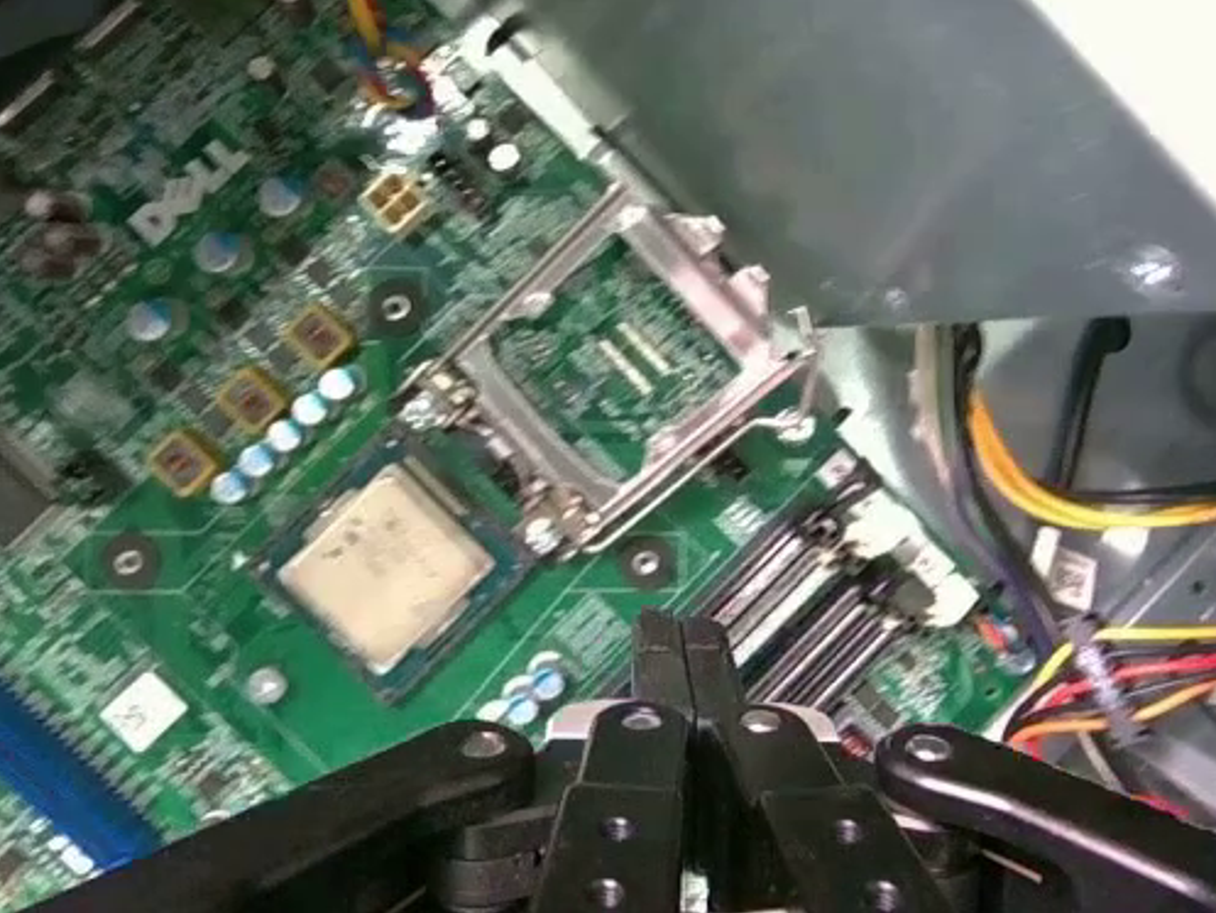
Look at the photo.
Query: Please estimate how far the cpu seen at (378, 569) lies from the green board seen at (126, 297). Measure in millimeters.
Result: 76 mm
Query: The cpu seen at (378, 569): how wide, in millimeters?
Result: 33 mm
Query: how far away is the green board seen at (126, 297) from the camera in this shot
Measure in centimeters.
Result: 19.8 cm
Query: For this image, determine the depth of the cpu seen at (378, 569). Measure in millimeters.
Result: 197 mm
